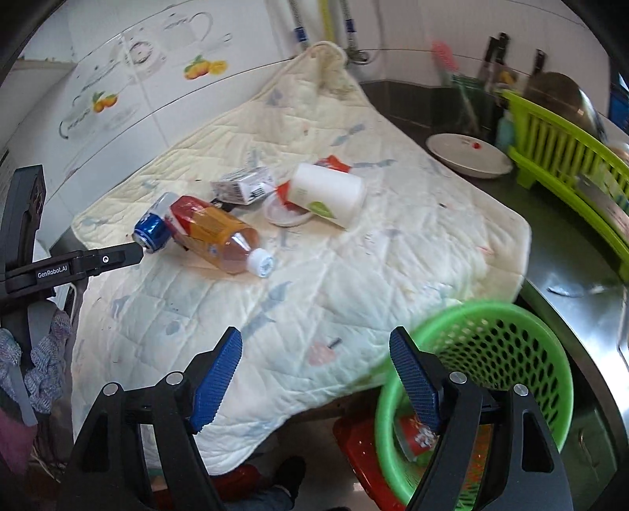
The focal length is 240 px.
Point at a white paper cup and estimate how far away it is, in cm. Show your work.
Pixel: (333, 194)
Edges: (294, 174), (361, 207)
Apparent size = √((361 - 294)² + (207 - 174)²) = 75 px
Real size ≈ 8.7 cm
Depth = focal length × real size / apparent size = 240 × 8.7 / 75 = 27.8 cm
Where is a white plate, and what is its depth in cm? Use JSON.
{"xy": [470, 157], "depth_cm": 39.2}
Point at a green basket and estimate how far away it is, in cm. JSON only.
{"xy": [492, 341], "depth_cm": 27.1}
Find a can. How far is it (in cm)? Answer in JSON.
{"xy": [151, 233], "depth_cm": 34.7}
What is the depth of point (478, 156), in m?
0.387
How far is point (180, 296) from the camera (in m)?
0.295
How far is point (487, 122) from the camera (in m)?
0.437
